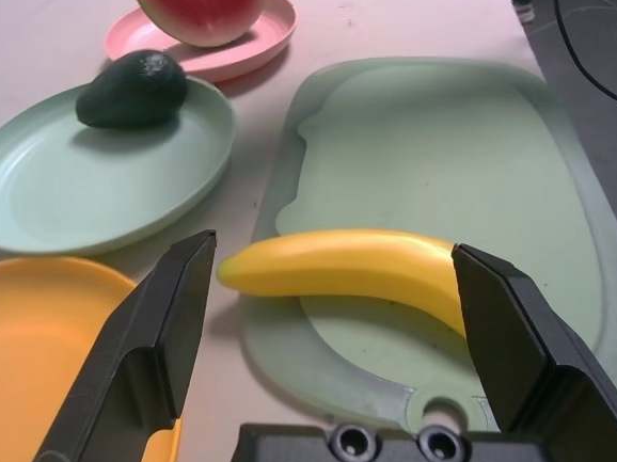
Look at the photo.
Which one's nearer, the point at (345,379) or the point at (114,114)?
The point at (345,379) is in front.

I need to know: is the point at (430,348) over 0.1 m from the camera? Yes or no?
Yes

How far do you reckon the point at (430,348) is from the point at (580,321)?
~0.079 m

